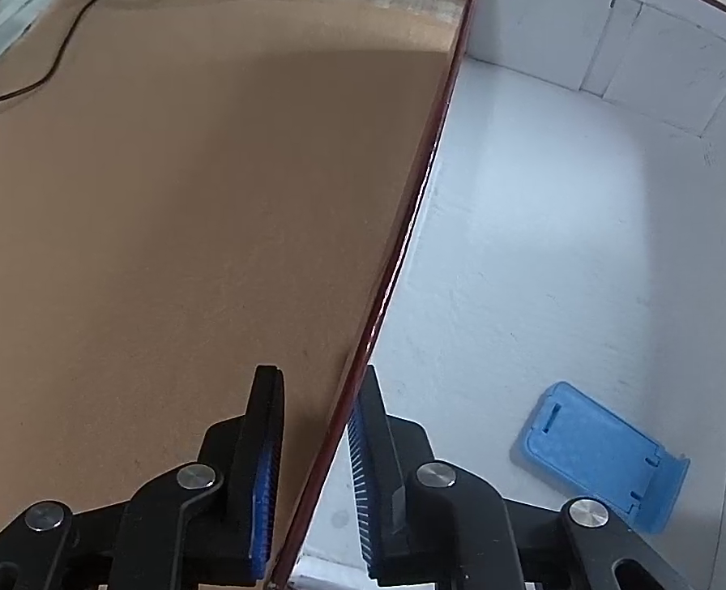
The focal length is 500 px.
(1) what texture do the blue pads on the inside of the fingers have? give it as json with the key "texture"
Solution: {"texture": "ridged"}
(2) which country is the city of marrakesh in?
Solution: morocco
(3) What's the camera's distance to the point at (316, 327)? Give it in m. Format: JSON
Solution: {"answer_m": 0.203}
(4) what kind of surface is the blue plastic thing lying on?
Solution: it's lying on a plain white surface.
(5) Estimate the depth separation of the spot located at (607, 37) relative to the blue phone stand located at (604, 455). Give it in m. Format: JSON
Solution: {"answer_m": 0.069}
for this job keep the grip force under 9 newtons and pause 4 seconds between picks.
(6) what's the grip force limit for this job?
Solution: the grip force has to stay under 9 newtons.
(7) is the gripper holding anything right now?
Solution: no, the jaws are open
